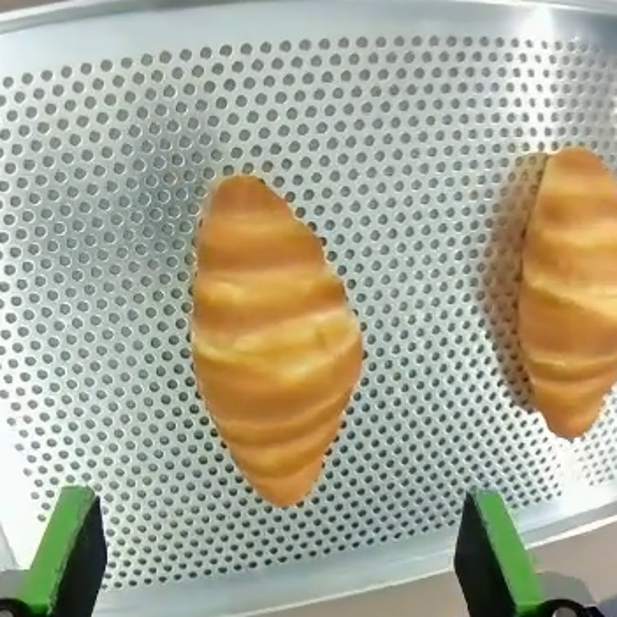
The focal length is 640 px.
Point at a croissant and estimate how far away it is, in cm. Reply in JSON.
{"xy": [273, 324], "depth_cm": 23.3}
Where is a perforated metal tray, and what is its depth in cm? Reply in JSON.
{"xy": [55, 139], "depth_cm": 23.9}
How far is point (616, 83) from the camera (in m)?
0.27
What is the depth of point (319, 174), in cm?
26.4
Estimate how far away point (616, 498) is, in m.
0.36
